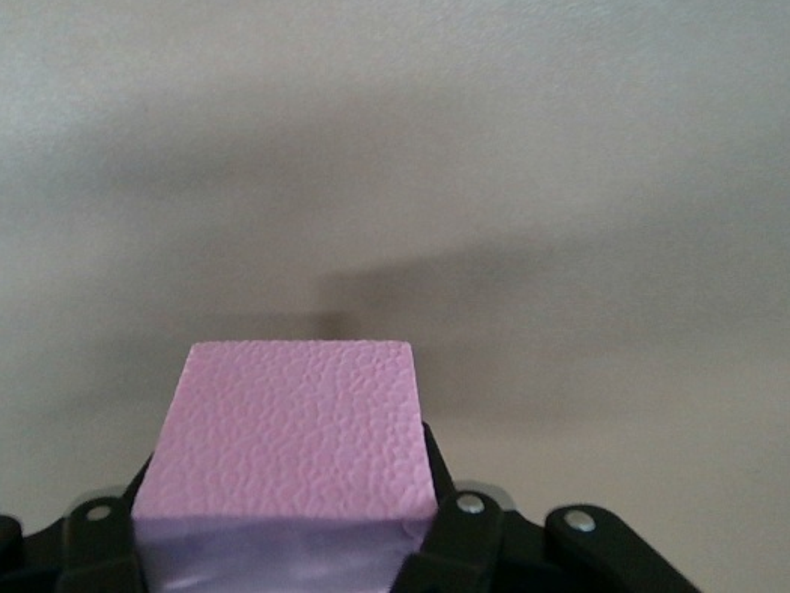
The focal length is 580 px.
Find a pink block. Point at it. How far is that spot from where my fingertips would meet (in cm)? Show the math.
Where the fingertips would meet: at (300, 446), depth ≈ 16.4 cm
Pink block: at (291, 480), depth ≈ 11.1 cm
Forward = object depth − fingertip depth = 11.1 − 16.4 = -5.3 cm
Right of the fingertips ≈ 0.2 cm
Down from the fingertips ≈ -1.2 cm
Distance = √(forward² + right² + down²) = √((-5.3)² + 0.2² + (-1.2)²) = 5.4 cm
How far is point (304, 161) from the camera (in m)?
0.189
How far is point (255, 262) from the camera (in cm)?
20.1
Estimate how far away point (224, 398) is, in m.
0.131
